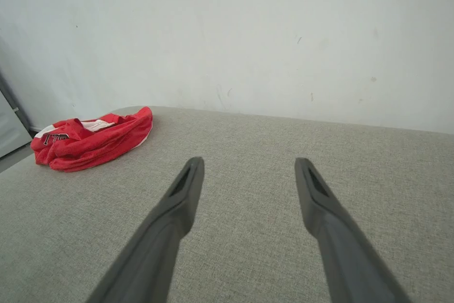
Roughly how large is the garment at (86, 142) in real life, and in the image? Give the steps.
Actual size ≈ 19.3 cm
Edges: (34, 151), (149, 132)
Size in the image = √((149 − 34)² + (151 − 132)²) = 117 px
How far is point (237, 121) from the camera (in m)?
0.469
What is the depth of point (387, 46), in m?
0.440
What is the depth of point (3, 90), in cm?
138.5
